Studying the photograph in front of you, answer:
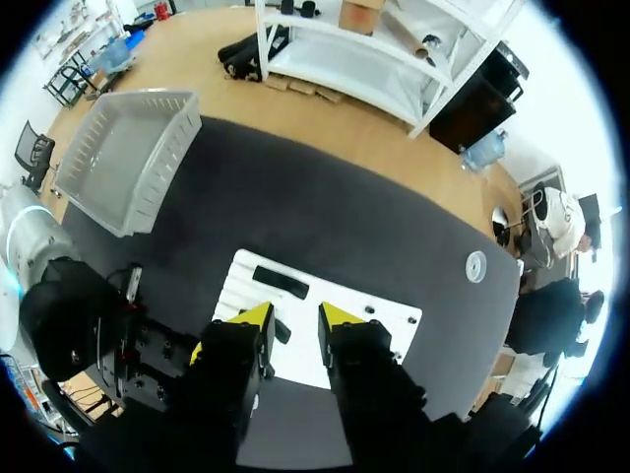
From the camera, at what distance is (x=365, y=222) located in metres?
0.298

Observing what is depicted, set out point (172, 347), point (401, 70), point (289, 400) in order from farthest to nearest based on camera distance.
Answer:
point (401, 70) > point (289, 400) > point (172, 347)

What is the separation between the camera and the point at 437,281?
0.292 meters

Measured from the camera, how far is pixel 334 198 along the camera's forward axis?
0.986 feet

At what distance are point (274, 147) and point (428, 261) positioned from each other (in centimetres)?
31.2

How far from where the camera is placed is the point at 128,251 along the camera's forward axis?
0.256m

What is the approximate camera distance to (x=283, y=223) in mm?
288

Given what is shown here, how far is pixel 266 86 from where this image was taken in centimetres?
121.2

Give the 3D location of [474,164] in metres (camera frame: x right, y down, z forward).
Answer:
(1.370, -0.524, 1.171)

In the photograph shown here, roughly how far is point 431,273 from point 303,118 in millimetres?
1185

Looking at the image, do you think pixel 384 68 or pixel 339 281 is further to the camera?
pixel 384 68

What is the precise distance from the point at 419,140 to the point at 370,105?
1.414 feet

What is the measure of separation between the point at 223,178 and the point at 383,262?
269mm

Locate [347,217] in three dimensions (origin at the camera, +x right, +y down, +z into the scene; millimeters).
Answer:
(65, -18, 297)

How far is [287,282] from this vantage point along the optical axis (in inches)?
9.76

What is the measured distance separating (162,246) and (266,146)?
22.6 cm

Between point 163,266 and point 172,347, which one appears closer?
point 172,347

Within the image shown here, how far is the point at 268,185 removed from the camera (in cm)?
29.6

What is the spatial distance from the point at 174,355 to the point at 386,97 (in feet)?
5.010

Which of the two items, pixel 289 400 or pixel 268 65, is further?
pixel 268 65

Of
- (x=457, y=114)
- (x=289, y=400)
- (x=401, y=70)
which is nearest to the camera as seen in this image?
(x=289, y=400)

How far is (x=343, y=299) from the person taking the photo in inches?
10.60

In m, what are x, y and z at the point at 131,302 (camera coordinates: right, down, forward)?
(-0.124, 0.052, 0.106)
